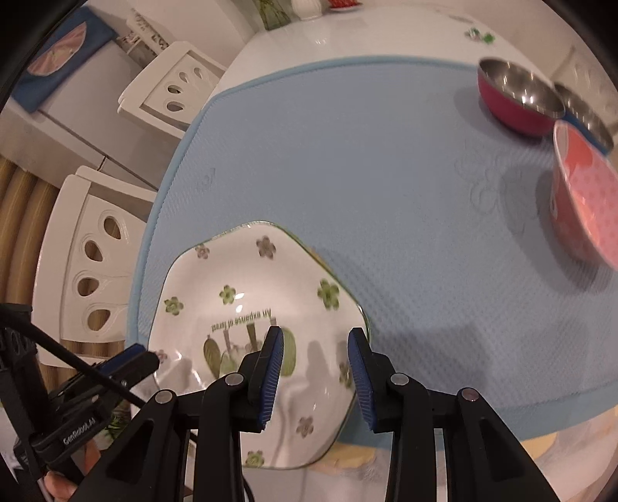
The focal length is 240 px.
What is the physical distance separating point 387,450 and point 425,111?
1.141ft

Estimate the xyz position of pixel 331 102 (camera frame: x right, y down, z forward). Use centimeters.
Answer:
(2.7, -22.3, 25.0)

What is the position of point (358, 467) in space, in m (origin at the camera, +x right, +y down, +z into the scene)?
(0.041, 0.168, 0.152)

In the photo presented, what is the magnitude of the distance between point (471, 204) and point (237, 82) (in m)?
0.501

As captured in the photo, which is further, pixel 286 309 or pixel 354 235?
pixel 354 235

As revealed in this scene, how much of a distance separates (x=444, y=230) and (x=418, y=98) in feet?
0.614

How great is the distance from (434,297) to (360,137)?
0.590ft

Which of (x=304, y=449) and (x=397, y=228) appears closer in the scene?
(x=304, y=449)

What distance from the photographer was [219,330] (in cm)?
19.6

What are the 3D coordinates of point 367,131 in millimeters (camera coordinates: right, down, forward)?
(62, -157, 223)

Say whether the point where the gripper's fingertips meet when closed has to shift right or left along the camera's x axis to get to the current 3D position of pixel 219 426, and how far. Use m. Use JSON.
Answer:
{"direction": "left", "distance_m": 0.027}

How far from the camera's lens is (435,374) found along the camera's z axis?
0.503 feet

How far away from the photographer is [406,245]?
0.608 feet

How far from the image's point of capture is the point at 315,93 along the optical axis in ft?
0.865

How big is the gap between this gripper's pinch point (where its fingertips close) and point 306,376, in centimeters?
4.9

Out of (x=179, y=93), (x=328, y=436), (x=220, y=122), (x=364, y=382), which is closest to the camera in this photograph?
(x=364, y=382)

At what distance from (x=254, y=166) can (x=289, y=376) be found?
23.1 cm

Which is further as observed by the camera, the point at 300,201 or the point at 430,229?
the point at 300,201

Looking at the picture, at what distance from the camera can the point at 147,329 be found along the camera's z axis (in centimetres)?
25.4

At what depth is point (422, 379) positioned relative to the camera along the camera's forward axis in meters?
0.156

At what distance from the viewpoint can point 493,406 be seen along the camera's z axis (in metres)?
0.128

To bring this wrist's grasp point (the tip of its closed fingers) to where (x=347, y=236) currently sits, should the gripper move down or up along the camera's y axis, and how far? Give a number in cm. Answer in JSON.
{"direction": "up", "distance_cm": 6.9}

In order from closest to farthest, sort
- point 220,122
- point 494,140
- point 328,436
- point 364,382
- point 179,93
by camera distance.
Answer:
point 364,382, point 328,436, point 494,140, point 220,122, point 179,93

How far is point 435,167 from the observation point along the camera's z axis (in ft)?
0.626

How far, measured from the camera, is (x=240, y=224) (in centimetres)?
24.3

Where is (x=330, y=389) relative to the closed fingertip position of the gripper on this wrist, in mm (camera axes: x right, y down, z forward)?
(11, 39, 13)

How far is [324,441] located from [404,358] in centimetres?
8.6
